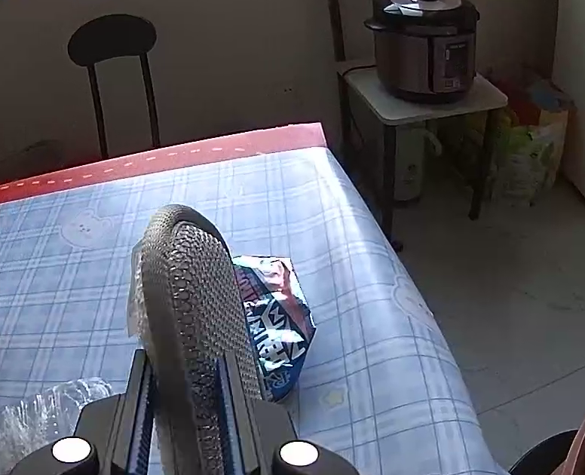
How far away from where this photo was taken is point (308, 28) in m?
1.288

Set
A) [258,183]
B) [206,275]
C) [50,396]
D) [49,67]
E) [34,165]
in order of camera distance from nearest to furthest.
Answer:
[206,275] < [50,396] < [258,183] < [49,67] < [34,165]

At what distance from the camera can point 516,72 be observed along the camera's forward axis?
1494 millimetres

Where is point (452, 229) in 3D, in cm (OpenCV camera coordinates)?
(50.8, -2.5, 140.2)

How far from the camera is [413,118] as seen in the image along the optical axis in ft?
3.599

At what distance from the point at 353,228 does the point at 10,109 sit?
4.081ft

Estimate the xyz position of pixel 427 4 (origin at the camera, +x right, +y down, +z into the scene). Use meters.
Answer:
(0.345, -0.535, 0.964)

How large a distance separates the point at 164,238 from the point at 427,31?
1.031 metres

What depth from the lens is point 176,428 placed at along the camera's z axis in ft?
0.346

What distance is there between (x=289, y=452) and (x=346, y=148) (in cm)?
154.7

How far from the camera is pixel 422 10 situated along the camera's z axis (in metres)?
0.949

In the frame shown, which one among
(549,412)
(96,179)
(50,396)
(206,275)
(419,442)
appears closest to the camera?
(206,275)

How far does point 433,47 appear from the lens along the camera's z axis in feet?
3.243

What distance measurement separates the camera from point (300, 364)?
30.0cm

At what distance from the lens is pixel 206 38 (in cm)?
123.1

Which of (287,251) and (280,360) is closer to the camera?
(280,360)

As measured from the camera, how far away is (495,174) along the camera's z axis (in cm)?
138.9

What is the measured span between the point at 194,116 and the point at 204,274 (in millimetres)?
1342

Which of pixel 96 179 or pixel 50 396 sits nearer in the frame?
pixel 50 396

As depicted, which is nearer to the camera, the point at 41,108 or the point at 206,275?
the point at 206,275

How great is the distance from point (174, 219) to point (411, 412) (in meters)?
0.200

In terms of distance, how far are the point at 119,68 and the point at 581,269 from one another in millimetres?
1500

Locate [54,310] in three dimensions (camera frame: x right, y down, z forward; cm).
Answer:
(-21.5, 6.8, 38.1)
